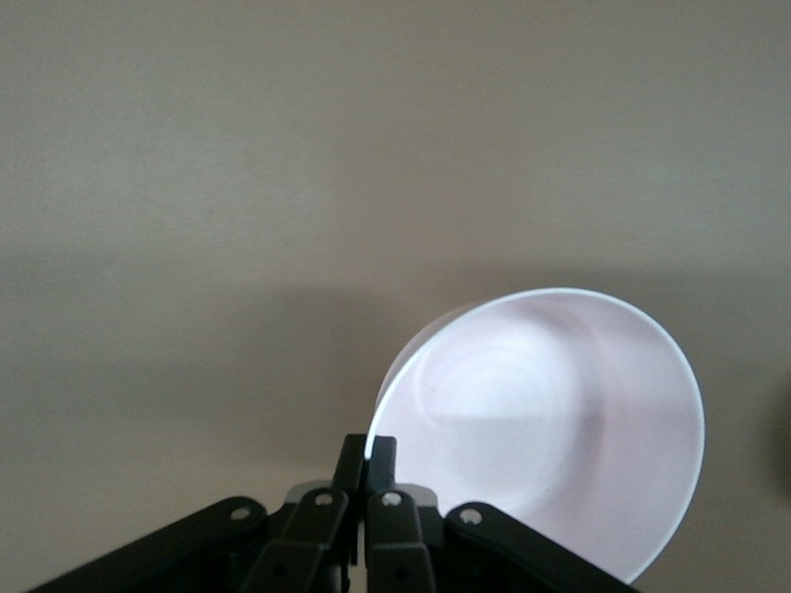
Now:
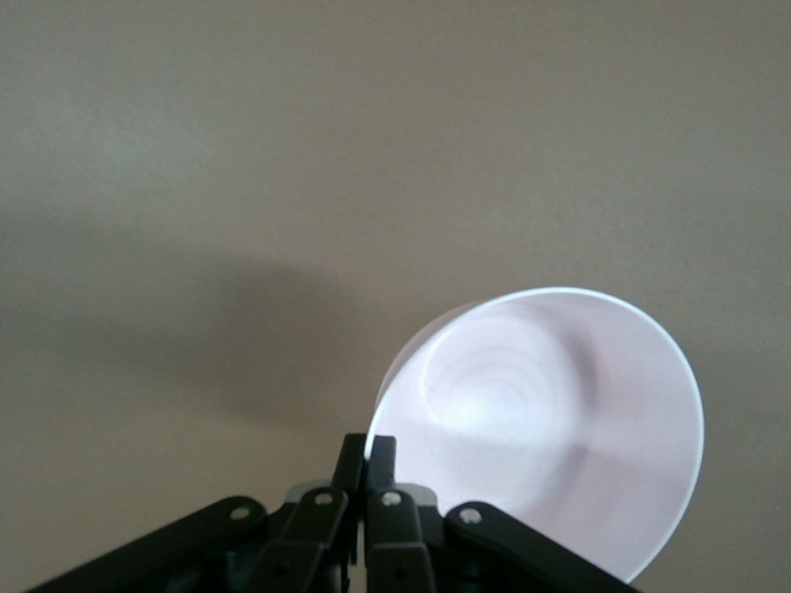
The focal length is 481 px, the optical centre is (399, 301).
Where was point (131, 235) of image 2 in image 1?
[398, 316]
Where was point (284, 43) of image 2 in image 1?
[542, 63]
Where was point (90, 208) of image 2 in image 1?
[351, 294]
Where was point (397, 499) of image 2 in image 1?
on the gripper
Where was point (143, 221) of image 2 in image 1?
[410, 299]
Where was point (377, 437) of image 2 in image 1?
on the gripper
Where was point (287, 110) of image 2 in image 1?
[554, 140]
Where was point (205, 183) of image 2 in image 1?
[472, 243]
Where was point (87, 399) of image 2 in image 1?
hidden
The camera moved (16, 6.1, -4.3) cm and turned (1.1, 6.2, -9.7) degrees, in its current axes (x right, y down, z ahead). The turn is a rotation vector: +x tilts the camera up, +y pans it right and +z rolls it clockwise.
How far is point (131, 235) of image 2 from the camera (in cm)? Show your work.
In image 1: (398, 316)
Lens distortion: small
Without the rotation = (398, 316) rotated by (-1.1, -6.2, 9.7) degrees = (343, 321)
Parallax in x = 343 - 131 = 212 px
Pixels from centre = 343 - 399 = -56 px
Depth = (focal length * move right - pixels from centre * move ahead) / parallax = (481 * 16 - (-56) * (-4.3)) / 212 = (7696 - 240.8) / 212 = 7455.2 / 212 = 35.2 cm
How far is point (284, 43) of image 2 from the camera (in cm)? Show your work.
In image 1: (542, 63)
Lens distortion: small
Without the rotation = (542, 63) rotated by (-1.1, -6.2, 9.7) degrees = (522, 103)
Parallax in x = 522 - 284 = 238 px
Pixels from centre = 522 - 399 = 123 px
Depth = (focal length * move right - pixels from centre * move ahead) / parallax = (481 * 16 - 123 * (-4.3)) / 238 = (7696 - (-528.9)) / 238 = 8224.9 / 238 = 34.6 cm
